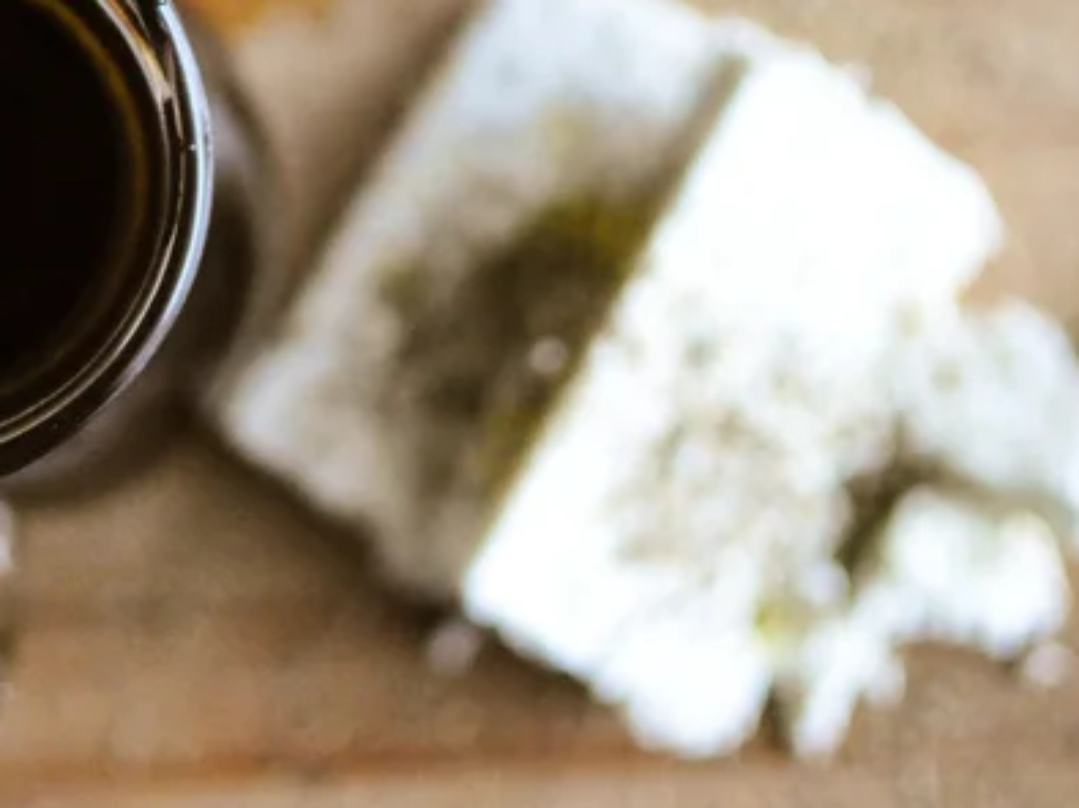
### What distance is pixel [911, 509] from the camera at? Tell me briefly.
The range from the camera to pixel [911, 509] is 0.405 metres.

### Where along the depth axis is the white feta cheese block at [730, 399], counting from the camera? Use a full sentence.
Relative to the camera, the white feta cheese block at [730, 399] sits at a depth of 0.402 metres.

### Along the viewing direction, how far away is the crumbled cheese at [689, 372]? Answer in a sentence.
The distance from the camera to the crumbled cheese at [689, 372] comes out to 0.401 metres.

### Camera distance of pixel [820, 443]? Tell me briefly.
Pixel [820, 443] is at a depth of 0.404 metres.

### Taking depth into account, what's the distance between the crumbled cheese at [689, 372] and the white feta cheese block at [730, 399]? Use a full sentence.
The white feta cheese block at [730, 399] lies at a distance from the crumbled cheese at [689, 372] of about 0.007 metres.

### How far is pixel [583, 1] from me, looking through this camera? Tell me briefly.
From the lens, pixel [583, 1] is about 0.408 metres away.

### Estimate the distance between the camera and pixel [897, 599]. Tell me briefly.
In camera coordinates, pixel [897, 599] has a depth of 0.406 metres.

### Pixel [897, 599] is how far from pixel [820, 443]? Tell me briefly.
Pixel [820, 443] and pixel [897, 599] are 0.026 metres apart.

